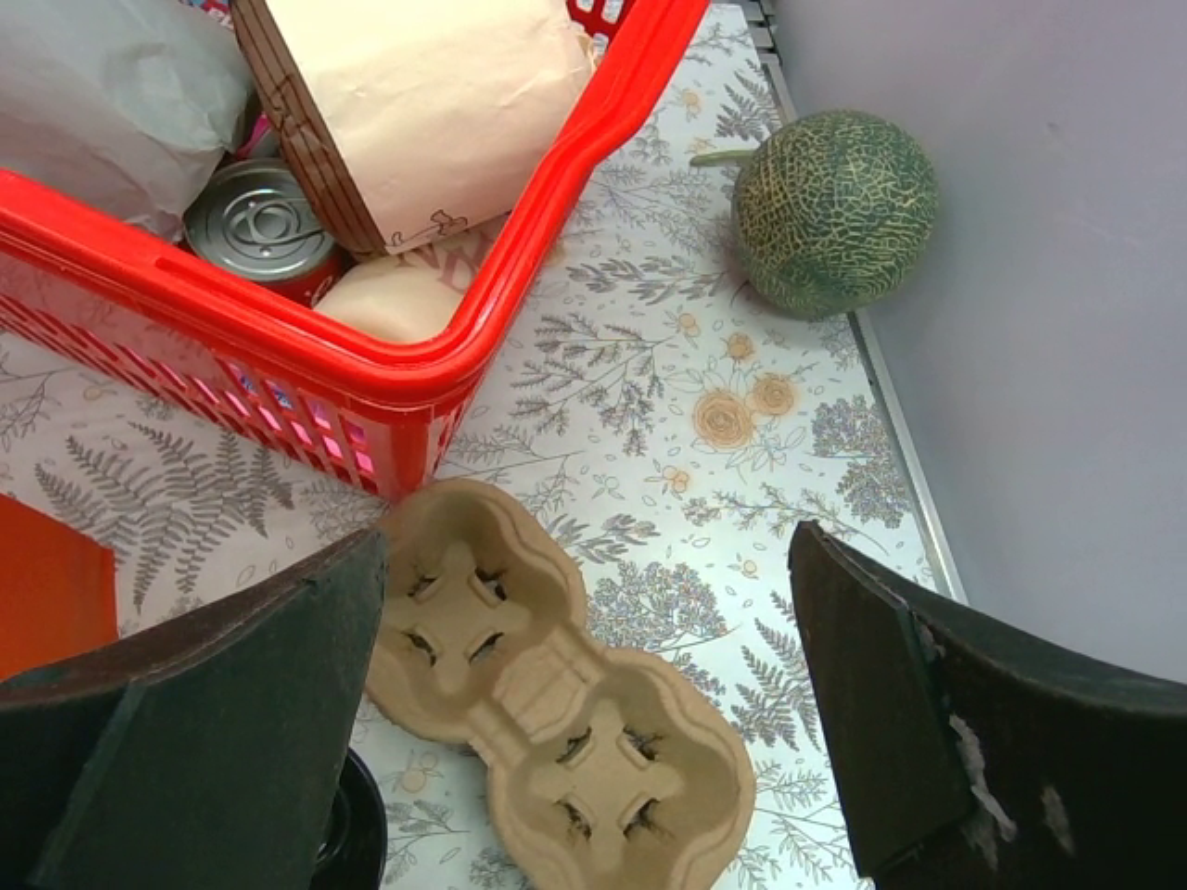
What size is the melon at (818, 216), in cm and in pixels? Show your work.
Actual size ~ 11.4 cm
Endpoints: (737, 247), (934, 174)
Size in pixels = sqrt((934 - 737)**2 + (247 - 174)**2) = 210 px
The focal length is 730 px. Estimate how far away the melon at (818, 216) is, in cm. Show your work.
Depth = focal length * actual size / size in pixels = 730 * 11.4 / 210 = 39.6 cm
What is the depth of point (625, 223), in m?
0.492
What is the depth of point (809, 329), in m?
0.494
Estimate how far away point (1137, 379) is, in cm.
35.8
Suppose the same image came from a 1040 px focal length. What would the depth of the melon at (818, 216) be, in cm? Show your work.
Depth = focal length * actual size / size in pixels = 1040 * 11.4 / 210 = 56.5 cm
